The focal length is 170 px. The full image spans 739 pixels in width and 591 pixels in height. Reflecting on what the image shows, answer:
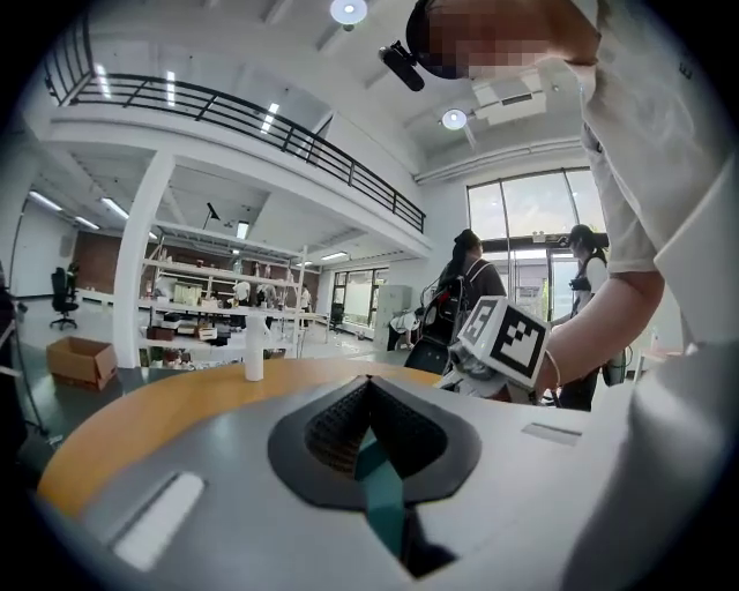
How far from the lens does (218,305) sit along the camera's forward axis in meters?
1.66

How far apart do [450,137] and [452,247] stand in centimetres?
318.5

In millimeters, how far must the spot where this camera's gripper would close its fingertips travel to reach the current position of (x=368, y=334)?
5911

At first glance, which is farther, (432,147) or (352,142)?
(432,147)

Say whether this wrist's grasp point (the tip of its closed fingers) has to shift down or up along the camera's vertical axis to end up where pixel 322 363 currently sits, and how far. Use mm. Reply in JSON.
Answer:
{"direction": "down", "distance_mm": 245}

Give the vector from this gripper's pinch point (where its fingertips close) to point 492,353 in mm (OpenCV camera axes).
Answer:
(104, 2, 24)

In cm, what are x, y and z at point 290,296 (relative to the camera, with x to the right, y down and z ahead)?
(-308.4, 12.8, 648.8)

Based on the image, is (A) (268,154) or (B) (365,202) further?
(B) (365,202)

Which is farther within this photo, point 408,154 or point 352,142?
point 408,154

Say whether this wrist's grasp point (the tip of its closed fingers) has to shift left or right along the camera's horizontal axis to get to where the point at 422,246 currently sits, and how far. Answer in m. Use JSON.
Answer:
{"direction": "right", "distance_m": 1.330}

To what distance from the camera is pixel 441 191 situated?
14.468 ft

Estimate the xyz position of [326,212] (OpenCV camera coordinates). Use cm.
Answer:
(-67.7, -126.3, 256.8)

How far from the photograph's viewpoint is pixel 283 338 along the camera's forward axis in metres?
2.33

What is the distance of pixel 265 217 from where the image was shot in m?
2.97

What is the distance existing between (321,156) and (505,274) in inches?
177.04

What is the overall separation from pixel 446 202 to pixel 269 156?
4.37m

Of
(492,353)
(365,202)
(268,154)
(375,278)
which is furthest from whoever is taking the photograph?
(375,278)

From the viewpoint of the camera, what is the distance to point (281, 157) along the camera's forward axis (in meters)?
1.74

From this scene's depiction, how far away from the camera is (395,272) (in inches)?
207.71

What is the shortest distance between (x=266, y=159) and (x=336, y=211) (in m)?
1.22

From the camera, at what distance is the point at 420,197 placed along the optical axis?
471.6cm

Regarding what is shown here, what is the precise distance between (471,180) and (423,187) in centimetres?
148.4

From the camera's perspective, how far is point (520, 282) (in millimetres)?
3186

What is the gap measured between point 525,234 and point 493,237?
766 mm

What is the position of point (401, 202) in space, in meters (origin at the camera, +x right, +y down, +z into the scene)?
(0.787, -2.221, 3.964)

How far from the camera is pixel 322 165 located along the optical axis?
2583mm

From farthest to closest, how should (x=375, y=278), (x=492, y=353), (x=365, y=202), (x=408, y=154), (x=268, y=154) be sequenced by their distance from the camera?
(x=375, y=278), (x=408, y=154), (x=365, y=202), (x=268, y=154), (x=492, y=353)
